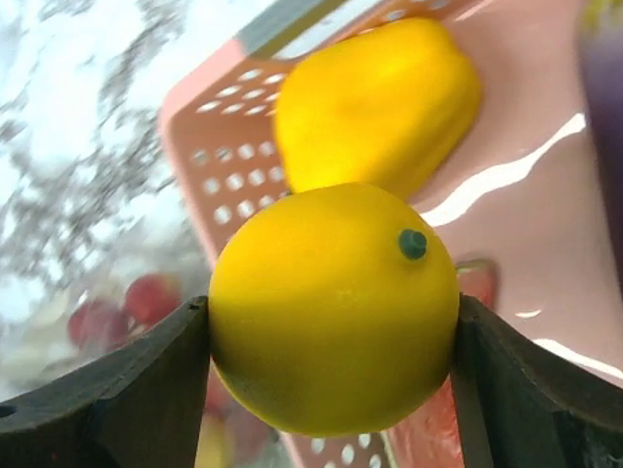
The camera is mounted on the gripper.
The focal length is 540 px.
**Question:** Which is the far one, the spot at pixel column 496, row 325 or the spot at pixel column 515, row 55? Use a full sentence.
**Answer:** Comparing the spot at pixel column 515, row 55 and the spot at pixel column 496, row 325, the more distant object is the spot at pixel column 515, row 55.

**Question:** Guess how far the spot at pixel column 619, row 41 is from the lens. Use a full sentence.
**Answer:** Looking through the camera, the spot at pixel column 619, row 41 is about 0.185 meters away.

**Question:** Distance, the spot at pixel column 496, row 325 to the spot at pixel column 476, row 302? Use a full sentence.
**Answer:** A string stretched from the spot at pixel column 496, row 325 to the spot at pixel column 476, row 302 would measure 0.019 meters.

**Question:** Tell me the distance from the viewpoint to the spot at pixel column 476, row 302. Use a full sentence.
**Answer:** The camera is separated from the spot at pixel column 476, row 302 by 0.131 meters.

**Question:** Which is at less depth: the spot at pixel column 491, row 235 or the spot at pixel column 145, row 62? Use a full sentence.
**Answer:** Comparing the spot at pixel column 491, row 235 and the spot at pixel column 145, row 62, the smaller distance from the camera belongs to the spot at pixel column 491, row 235.

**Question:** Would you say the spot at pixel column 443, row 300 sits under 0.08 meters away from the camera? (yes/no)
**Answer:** No.

